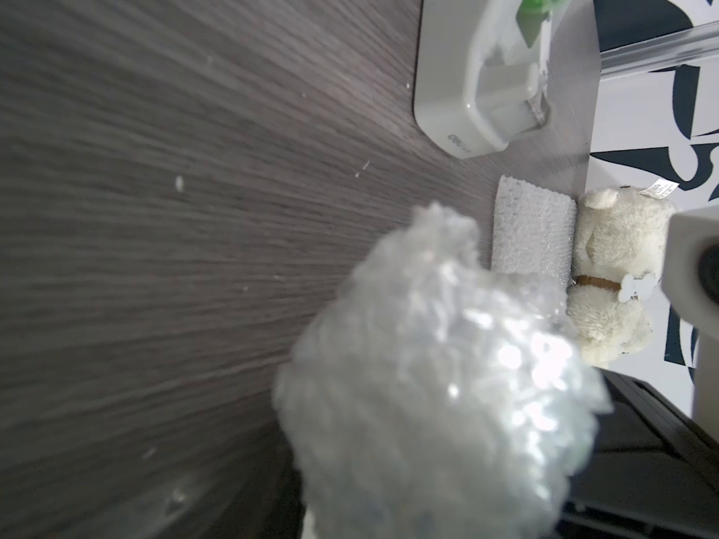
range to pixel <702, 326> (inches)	3
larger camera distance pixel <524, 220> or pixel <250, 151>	pixel <524, 220>
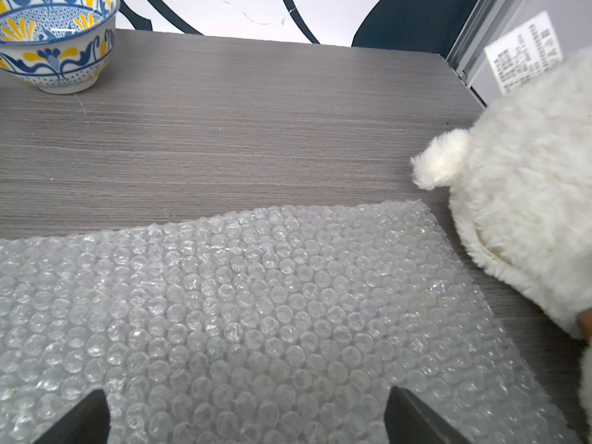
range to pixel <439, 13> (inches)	16
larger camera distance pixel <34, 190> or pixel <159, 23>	pixel <159, 23>
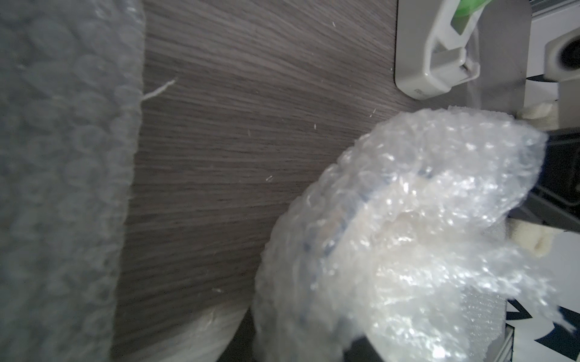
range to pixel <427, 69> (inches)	6
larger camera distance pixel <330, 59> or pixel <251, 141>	pixel <330, 59>
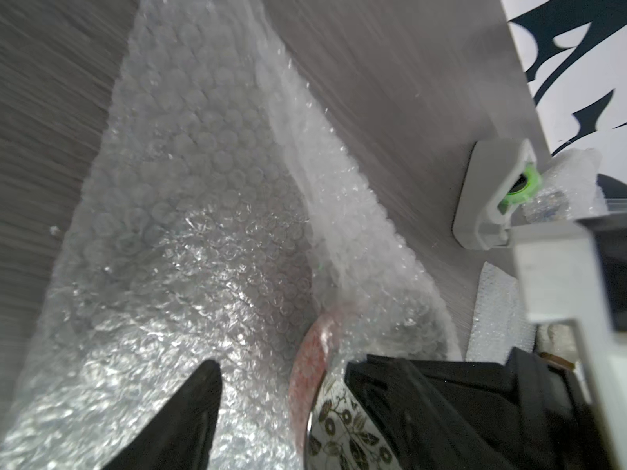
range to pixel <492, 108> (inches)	14
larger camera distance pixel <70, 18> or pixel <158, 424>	pixel <70, 18>
